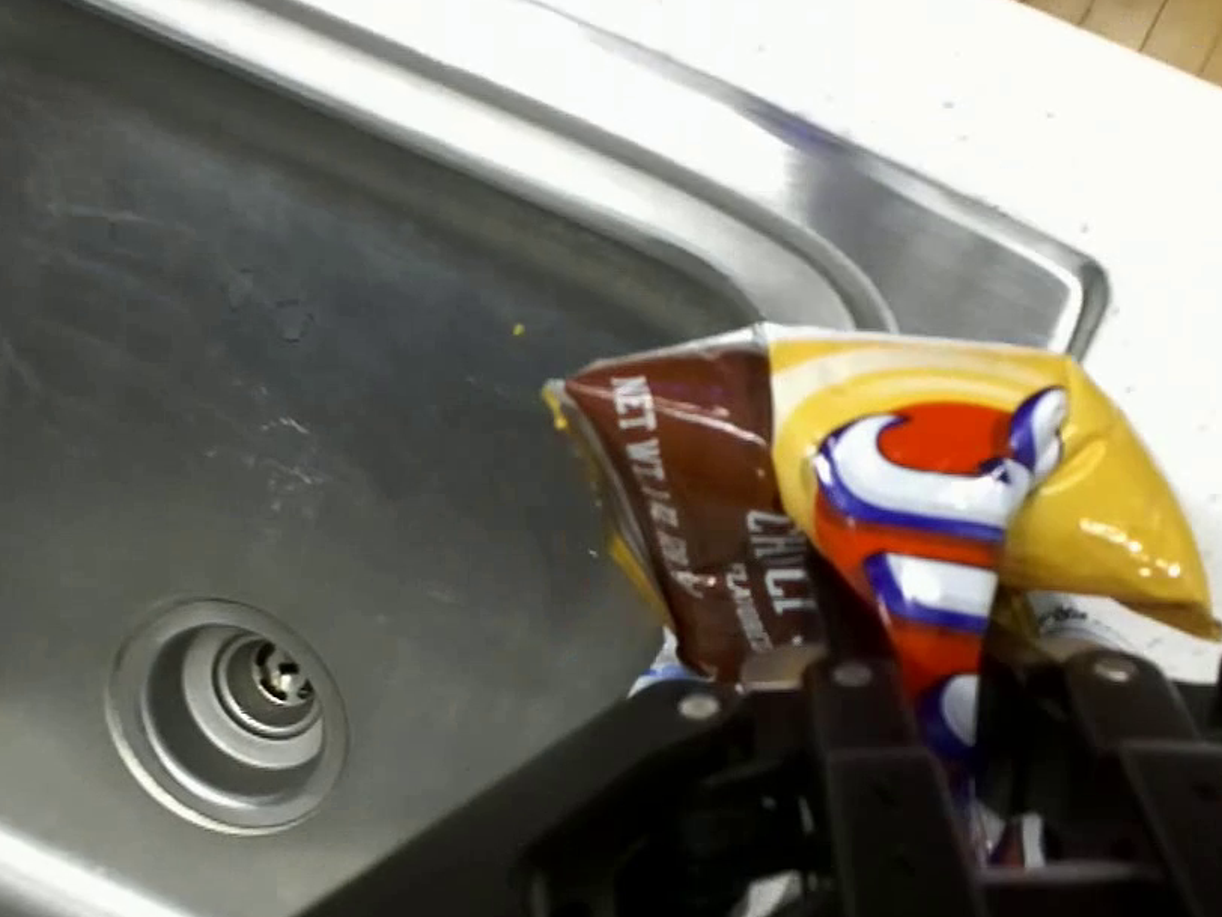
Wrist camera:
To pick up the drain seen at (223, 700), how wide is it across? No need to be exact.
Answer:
11 cm
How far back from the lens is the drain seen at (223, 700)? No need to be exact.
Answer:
52 cm
